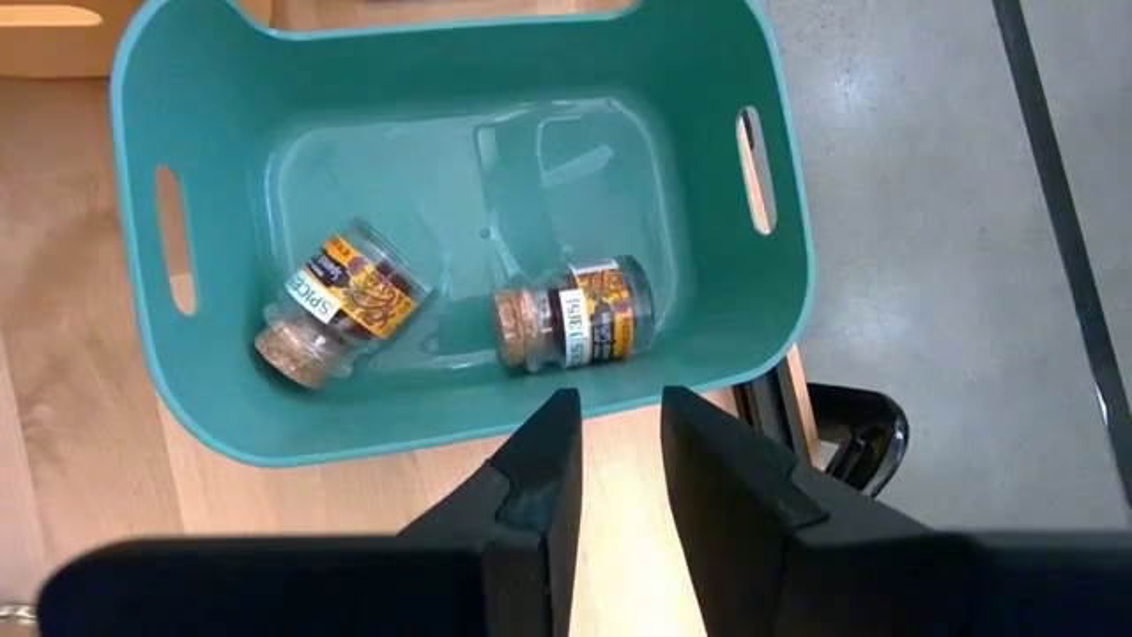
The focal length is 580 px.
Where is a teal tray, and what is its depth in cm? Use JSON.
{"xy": [524, 142], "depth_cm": 26.2}
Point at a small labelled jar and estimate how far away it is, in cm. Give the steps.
Location: (575, 321)
Opposite edges: (497, 328), (650, 303)
Size in the image = sqrt((650 - 497)^2 + (328 - 303)^2) = 155 px
Physical size: about 6.0 cm
Depth = focal length * physical size / size in the image = 580 * 6.0 / 155 = 22.5 cm
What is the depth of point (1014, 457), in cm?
124.9
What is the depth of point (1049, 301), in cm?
129.3
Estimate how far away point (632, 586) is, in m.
0.260
